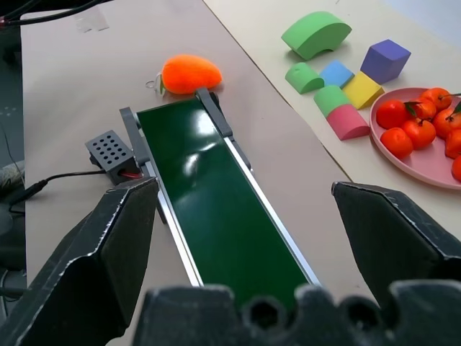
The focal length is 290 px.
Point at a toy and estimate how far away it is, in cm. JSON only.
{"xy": [386, 58], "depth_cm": 45.8}
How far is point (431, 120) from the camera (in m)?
0.41
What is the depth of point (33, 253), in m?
0.31
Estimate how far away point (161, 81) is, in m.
0.47
